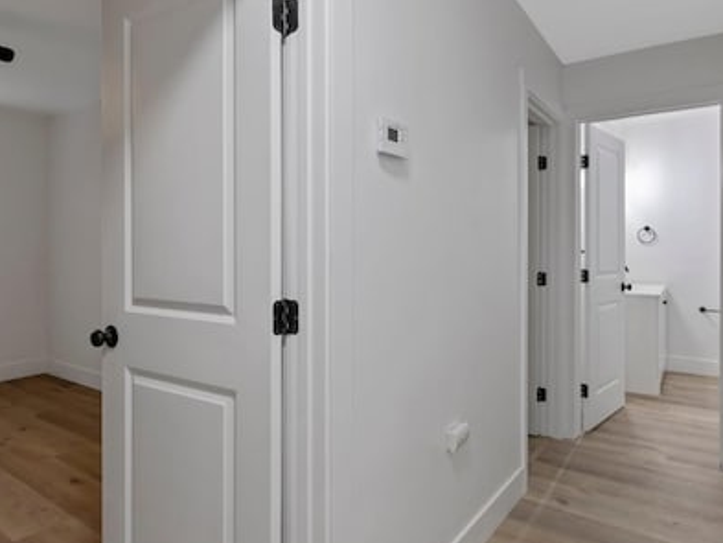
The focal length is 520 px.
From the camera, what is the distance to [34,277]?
4817mm

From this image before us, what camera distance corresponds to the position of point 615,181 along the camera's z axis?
3.73 m

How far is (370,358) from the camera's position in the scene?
1437mm

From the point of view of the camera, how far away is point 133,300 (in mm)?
1567

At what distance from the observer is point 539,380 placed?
3.34 meters

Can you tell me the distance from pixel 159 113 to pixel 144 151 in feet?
0.41

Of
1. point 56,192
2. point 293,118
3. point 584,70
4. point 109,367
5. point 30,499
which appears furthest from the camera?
point 56,192

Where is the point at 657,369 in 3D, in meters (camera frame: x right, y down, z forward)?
(2.38, 0.78, 4.19)

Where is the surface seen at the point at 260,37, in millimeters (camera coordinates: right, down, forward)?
(-244, -566, 1243)

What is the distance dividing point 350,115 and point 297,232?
340 mm

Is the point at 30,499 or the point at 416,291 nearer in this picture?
the point at 416,291

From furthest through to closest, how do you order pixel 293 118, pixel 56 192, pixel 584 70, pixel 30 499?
pixel 56 192
pixel 584 70
pixel 30 499
pixel 293 118

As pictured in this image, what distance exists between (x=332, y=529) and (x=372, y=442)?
0.80ft

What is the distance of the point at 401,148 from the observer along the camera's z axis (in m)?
1.54

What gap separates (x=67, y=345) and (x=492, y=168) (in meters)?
4.23

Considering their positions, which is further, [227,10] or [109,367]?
[109,367]

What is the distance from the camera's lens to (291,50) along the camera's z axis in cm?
124

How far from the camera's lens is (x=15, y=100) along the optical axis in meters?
4.26

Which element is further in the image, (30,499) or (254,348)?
(30,499)

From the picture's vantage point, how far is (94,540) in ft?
7.11

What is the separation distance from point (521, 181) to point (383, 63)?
1254 millimetres

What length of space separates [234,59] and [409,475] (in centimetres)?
130

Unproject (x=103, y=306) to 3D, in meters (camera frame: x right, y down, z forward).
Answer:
(-0.82, 0.11, 1.67)
